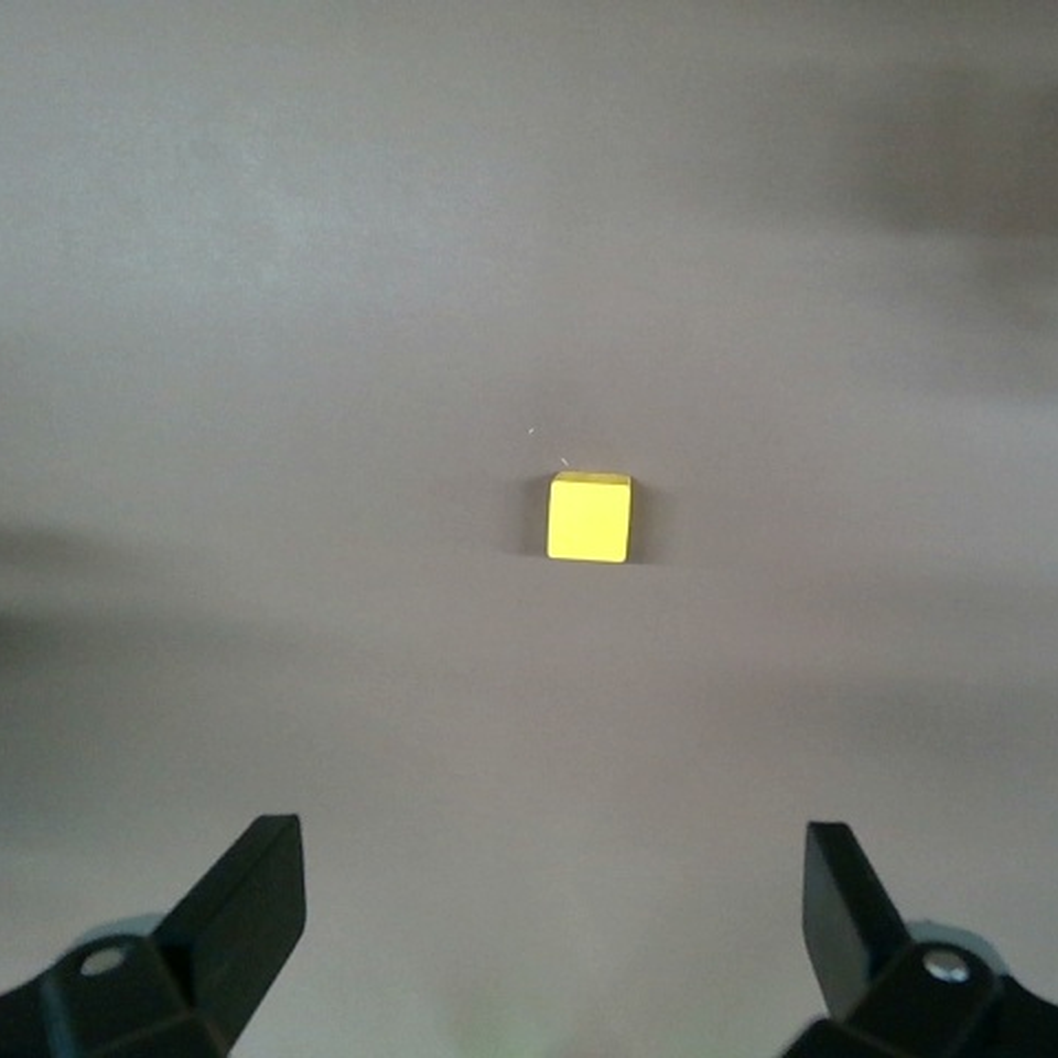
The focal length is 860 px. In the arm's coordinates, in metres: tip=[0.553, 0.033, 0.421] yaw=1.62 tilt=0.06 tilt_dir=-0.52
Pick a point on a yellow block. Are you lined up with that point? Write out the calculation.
Yellow block: at (591, 505)
Where the gripper would land: (615, 527)
Error right in the picture ≈ -0.015 m
Error up in the picture ≈ 0.014 m
Picture right, in the arm's axes = (cos(yaw), sin(yaw)) = (cos(1.62), sin(1.62)) = (-0.049, 0.999)
Picture up, in the arm's axes = (-sin(yaw), cos(yaw)) = (-0.999, -0.049)
Move = error right × picture right + error up × picture up = -0.015 × (-0.049, 0.999) + 0.014 × (-0.999, -0.049) = (-0.013, -0.016) m
Goal = tip + move = (0.553, 0.033) + (-0.013, -0.016) = (0.540, 0.017) m
Distance to move = √((-0.013)² + (-0.016)²) = 0.021 m
Lined up (within 0.02 m)? 0.021 ≥ 0.02, so no
